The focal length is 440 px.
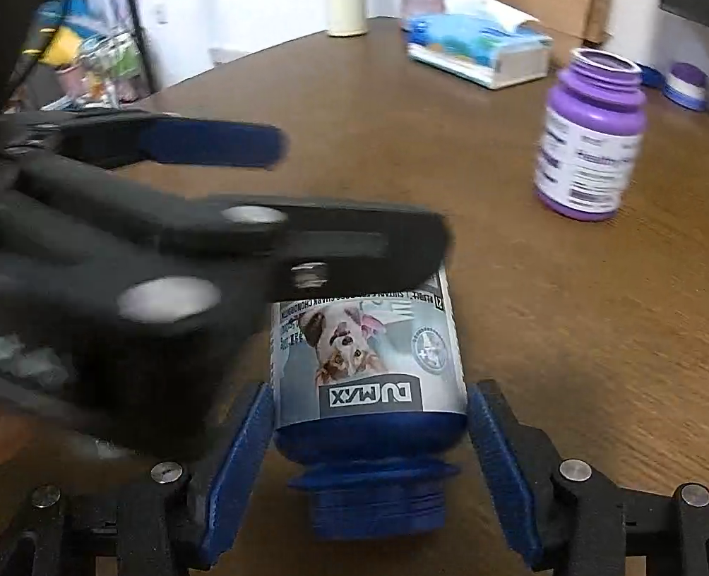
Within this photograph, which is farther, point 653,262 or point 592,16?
point 592,16

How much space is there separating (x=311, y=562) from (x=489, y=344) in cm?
12.1

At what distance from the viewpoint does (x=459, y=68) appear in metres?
0.411

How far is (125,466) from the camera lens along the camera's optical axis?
15.9 centimetres

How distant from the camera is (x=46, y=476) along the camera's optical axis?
153 mm

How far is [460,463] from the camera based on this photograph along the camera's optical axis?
15.4cm

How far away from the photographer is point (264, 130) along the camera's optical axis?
16.6 cm

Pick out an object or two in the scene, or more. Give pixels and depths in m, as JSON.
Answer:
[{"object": "blue jar", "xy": [370, 360], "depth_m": 0.113}]

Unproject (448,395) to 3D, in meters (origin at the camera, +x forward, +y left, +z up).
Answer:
(0.115, -0.025, -0.030)

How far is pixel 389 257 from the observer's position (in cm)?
7.9

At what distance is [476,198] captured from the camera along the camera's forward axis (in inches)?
10.58

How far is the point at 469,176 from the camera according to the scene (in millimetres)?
286

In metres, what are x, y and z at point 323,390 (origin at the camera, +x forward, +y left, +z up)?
(0.111, 0.008, -0.027)

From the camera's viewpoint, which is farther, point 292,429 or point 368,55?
point 368,55

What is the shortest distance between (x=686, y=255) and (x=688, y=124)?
0.267 meters

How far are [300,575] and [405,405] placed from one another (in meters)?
0.082

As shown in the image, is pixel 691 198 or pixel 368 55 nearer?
pixel 691 198

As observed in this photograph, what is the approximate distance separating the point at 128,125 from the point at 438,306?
11.8cm
